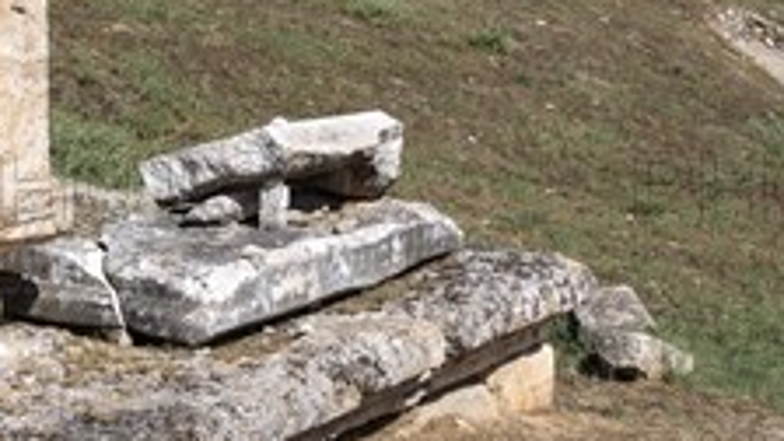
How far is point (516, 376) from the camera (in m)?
6.52
